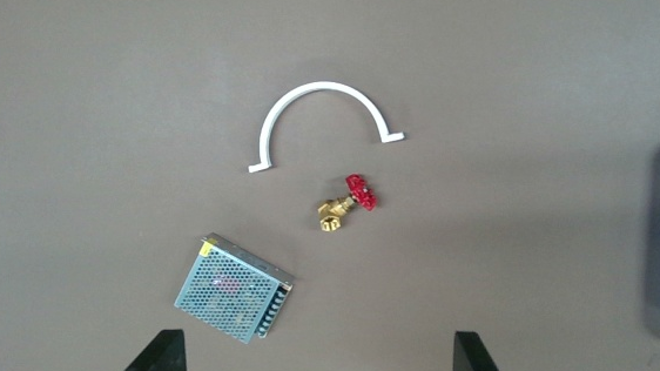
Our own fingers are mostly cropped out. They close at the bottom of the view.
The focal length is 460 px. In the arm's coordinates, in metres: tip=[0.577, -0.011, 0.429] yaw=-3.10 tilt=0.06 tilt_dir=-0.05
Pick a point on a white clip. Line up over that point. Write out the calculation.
White clip: at (316, 86)
Where the gripper would land: (361, 204)
Offset right in the image: about -0.052 m
Offset up in the image: about 0.152 m
Image right, in the arm's axes = (cos(yaw), sin(yaw)) = (cos(-3.10), sin(-3.10)) = (-0.999, -0.042)
Image up, in the arm's axes = (-sin(yaw), cos(yaw)) = (0.042, -0.999)
Move = offset right * image right + offset up * image up = -0.052 * (-0.999, -0.042) + 0.152 * (0.042, -0.999) = (0.058, -0.150) m
New position = tip + move = (0.577, -0.011) + (0.058, -0.150) = (0.635, -0.161) m
Distance to move = sqrt(0.058^2 + (-0.150)^2) = 0.161 m
Lined up to begin with (within 0.02 m)? 0.161 >= 0.02, so no
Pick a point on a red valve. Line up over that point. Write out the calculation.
Red valve: at (361, 191)
Where the gripper would land: (361, 204)
Offset right in the image: about 0.002 m
Offset up in the image: about 0.021 m
Image right, in the arm's axes = (cos(yaw), sin(yaw)) = (cos(-3.10), sin(-3.10)) = (-0.999, -0.042)
Image up, in the arm's axes = (-sin(yaw), cos(yaw)) = (0.042, -0.999)
Move = offset right * image right + offset up * image up = 0.002 * (-0.999, -0.042) + 0.021 * (0.042, -0.999) = (-0.001, -0.021) m
New position = tip + move = (0.577, -0.011) + (-0.001, -0.021) = (0.576, -0.032) m
Distance to move = sqrt((-0.001)^2 + (-0.021)^2) = 0.021 m
Lined up to begin with (within 0.02 m)? 0.021 >= 0.02, so no
